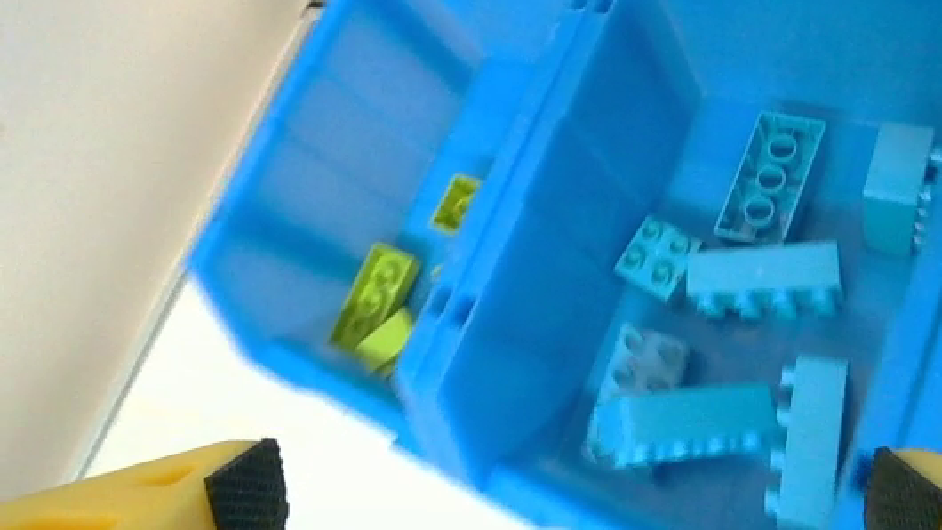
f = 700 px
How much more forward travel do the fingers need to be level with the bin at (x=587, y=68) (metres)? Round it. About 0.20m, forward only.
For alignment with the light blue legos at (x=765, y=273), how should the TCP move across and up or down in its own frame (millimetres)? The in-plane displacement from the gripper axis to the light blue legos at (x=765, y=273) amounts to 80mm to the right and 76mm down.
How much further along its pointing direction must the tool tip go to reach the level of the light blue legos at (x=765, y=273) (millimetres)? The light blue legos at (x=765, y=273): 184mm.
